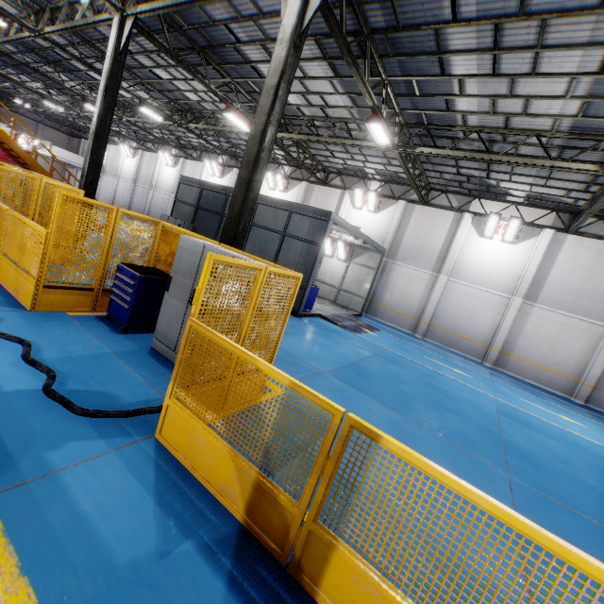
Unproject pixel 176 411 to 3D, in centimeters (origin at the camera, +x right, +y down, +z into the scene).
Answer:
(-139, 122, 336)

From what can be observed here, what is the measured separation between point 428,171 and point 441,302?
769 centimetres

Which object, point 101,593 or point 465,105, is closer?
point 101,593

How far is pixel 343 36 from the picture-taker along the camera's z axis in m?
7.81

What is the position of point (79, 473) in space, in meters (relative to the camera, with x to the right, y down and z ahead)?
(-2.06, 1.58, 2.79)

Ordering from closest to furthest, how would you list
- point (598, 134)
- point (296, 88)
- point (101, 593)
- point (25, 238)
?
point (101, 593)
point (25, 238)
point (598, 134)
point (296, 88)

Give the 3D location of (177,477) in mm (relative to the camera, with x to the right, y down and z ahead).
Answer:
(-1277, 1801, 3107)

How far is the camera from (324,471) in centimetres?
245

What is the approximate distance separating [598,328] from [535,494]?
14.8 metres

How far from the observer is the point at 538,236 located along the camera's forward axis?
16375 mm

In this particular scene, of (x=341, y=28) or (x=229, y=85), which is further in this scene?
(x=229, y=85)

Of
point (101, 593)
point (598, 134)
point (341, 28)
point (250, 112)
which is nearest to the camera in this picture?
point (101, 593)

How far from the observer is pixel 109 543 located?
232cm

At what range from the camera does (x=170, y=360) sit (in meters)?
5.43

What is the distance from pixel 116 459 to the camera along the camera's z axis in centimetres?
307

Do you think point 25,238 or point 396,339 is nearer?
point 25,238

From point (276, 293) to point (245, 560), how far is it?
3208 mm

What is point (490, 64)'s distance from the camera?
8.41 m

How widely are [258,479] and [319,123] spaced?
55.3 feet

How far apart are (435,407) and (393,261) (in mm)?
13952

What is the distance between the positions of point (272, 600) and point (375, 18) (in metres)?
11.8

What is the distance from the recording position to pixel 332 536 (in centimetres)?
240

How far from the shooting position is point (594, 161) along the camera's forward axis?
11.1 metres
